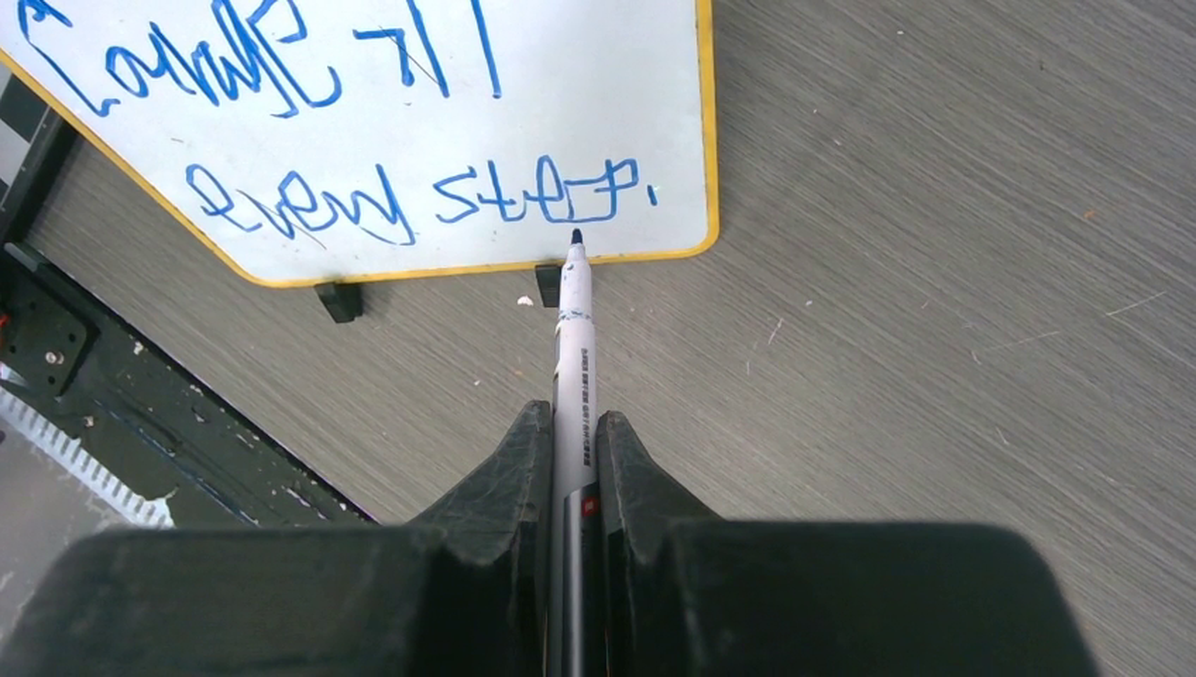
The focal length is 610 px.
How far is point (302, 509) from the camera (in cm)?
43.8
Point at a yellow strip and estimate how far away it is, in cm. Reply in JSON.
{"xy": [711, 172], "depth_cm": 28.9}
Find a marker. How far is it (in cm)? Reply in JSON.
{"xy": [574, 600], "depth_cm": 10.0}
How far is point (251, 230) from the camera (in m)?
0.348
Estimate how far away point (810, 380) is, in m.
0.360
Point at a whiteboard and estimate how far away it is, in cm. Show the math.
Location: (371, 140)
Endpoints: (93, 143), (714, 143)
Size in pixels = 714 − 93 = 621 px
Physical size ≈ 30.1 cm
Depth = focal length × physical size ÷ size in pixels = 610 × 30.1 ÷ 621 = 29.6 cm
